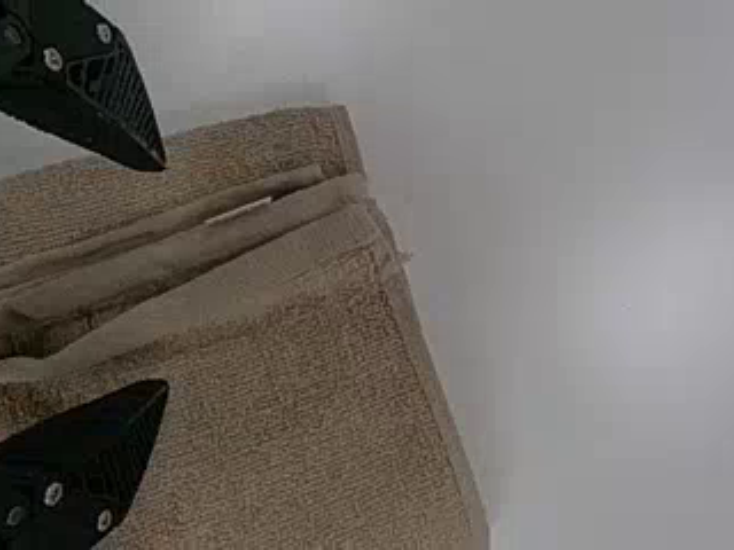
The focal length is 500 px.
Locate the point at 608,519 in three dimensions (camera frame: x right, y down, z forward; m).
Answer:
(0.129, 0.131, 0.268)

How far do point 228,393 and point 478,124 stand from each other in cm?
18.3

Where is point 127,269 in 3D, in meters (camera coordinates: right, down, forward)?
(-0.099, -0.002, 0.203)

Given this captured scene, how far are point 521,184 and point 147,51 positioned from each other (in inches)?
7.72

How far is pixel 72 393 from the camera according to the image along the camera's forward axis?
198 mm

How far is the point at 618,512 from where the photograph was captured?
0.885 feet

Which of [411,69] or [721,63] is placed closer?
[411,69]

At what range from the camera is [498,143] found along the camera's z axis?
26.6 cm

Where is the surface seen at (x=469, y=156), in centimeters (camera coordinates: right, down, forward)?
(5.3, -6.2, 26.1)

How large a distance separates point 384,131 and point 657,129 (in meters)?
0.165

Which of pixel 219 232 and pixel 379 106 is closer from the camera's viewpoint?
pixel 219 232

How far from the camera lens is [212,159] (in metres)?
0.215

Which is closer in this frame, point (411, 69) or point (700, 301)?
point (411, 69)

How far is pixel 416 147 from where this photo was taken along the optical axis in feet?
0.834

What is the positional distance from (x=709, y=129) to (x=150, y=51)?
12.37 inches

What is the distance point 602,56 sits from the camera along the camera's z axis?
0.285 m

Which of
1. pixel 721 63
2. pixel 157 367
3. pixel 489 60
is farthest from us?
pixel 721 63

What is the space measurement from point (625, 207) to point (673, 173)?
0.040m

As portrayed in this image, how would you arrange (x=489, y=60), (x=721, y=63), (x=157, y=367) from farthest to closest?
(x=721, y=63) → (x=489, y=60) → (x=157, y=367)

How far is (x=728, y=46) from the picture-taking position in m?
0.307

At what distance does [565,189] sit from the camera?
274 millimetres

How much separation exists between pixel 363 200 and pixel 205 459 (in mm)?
130

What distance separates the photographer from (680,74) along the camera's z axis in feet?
0.976
